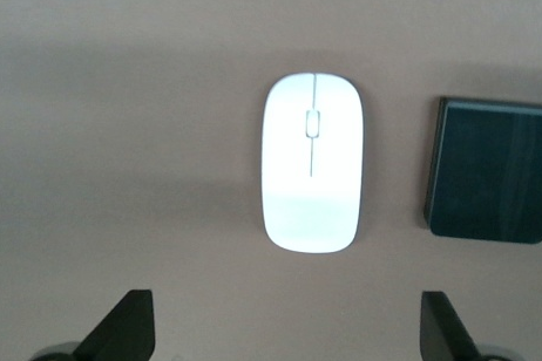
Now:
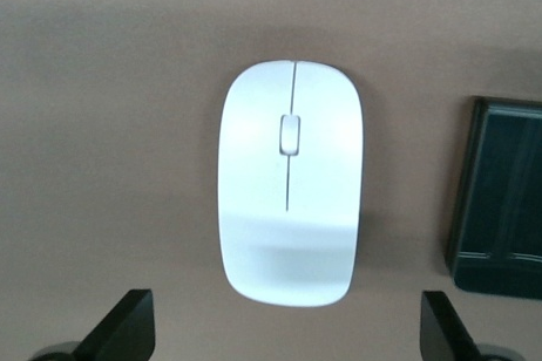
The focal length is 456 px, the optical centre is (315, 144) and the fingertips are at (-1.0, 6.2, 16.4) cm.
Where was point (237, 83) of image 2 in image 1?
[274, 90]
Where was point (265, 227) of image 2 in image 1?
[296, 190]
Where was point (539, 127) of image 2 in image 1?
[482, 116]
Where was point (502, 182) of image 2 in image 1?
[459, 156]
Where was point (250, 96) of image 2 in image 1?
[284, 98]
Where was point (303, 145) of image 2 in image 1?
[322, 131]
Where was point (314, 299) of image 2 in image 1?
[330, 245]
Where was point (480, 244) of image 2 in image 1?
[446, 201]
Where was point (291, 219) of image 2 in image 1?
[314, 183]
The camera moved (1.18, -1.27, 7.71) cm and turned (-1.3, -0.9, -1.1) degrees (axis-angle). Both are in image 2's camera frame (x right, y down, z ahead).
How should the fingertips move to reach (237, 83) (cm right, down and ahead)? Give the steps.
Same point in image 1: (274, 90)
Lens distortion: small
With the camera's turn undone = (274, 90) rotated by (1.3, 0.9, 1.1) degrees = (282, 79)
Parallax in x = 282 - 237 = 45 px
Pixels from centre = 282 - 315 = -33 px
Depth = (focal length * move right - pixels from centre * move ahead) / parallax = (456 * 1.18 - (-33) * 7.71) / 45 = (538.08 - (-254.43)) / 45 = 792.51 / 45 = 17.6 cm
Right of the camera = (x - centre x) * depth / focal length = (237 - 315) * 17.6 / 456 = -3.0 cm
Down from the camera = (y - centre y) * depth / focal length = (83 - 144) * 17.6 / 456 = -2.4 cm
From the fingertips = (right, down, depth) - fingertips = (-3.0, -2.4, 17.6) - (-1.0, 6.2, 16.4) = (-2.0, -8.6, 1.2) cm
If I closed now, would that point be between the fingertips? no
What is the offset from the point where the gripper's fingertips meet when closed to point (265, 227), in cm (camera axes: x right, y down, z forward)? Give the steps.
Same point in image 1: (296, 190)
Lens distortion: small
With the camera's turn undone = (296, 190) rotated by (1.3, 0.9, 1.1) degrees = (302, 179)
Parallax in y = 179 - 227 = -48 px
Pixels from centre = 179 - 144 = 35 px
Depth = (focal length * move down - pixels from centre * move ahead) / parallax = (456 * (-1.27) - 35 * 7.71) / (-48) = (-579.12 - 269.85) / (-48) = -848.97 / (-48) = 17.7 cm
Right of the camera = (x - centre x) * depth / focal length = (265 - 315) * 17.7 / 456 = -1.9 cm
Down from the camera = (y - centre y) * depth / focal length = (227 - 144) * 17.7 / 456 = 3.2 cm
From the fingertips = (right, down, depth) - fingertips = (-1.9, 3.2, 17.7) - (-1.0, 6.2, 16.4) = (-0.9, -3.0, 1.3) cm
If I closed now, would that point be between the fingertips? no
